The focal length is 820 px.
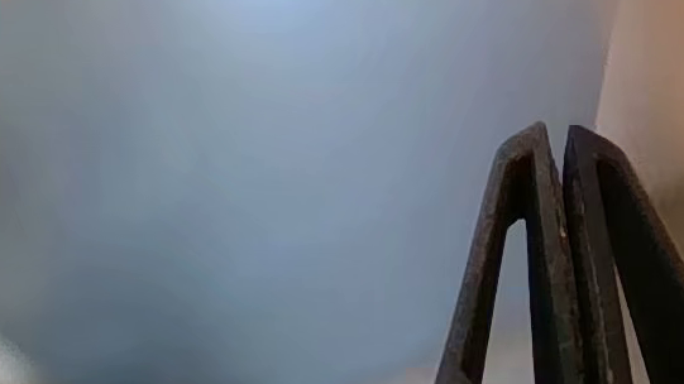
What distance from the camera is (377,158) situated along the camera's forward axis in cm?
76.4

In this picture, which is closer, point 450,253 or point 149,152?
point 149,152

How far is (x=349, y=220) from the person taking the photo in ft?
2.723

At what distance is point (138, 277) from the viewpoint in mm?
794

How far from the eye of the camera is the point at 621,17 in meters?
0.711

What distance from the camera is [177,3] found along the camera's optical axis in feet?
1.865

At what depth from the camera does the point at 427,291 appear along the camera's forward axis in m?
0.998

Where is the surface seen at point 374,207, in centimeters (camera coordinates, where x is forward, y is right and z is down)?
(82.4, 3.5, 1.5)

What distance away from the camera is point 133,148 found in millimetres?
662

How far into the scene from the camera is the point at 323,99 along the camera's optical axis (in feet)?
2.232

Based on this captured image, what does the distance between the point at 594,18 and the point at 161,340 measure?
547 millimetres

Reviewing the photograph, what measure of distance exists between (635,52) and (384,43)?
0.332m

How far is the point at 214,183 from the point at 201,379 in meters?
0.358

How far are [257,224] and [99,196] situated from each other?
5.85 inches

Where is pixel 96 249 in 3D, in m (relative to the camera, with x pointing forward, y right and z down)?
(0.746, -0.205, 0.048)

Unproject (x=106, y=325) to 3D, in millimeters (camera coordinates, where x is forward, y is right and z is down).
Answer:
(842, -221, 128)

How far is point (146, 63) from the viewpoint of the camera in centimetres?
60.2

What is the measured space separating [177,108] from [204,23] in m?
0.082

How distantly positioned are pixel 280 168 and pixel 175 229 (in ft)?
0.355
